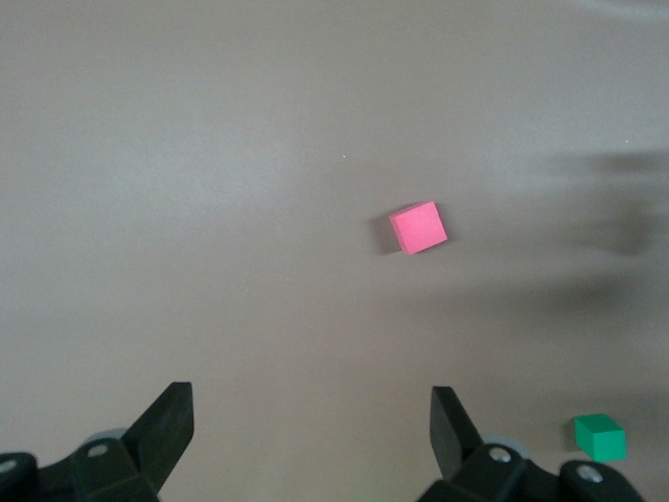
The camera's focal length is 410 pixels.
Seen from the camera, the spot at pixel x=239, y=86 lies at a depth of 23.8 inches.
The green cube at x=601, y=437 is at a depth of 24.7 inches.
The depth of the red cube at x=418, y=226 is 22.6 inches.
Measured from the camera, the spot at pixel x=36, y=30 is 23.4 inches away.
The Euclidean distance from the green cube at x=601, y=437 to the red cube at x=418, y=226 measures 17.5 inches.
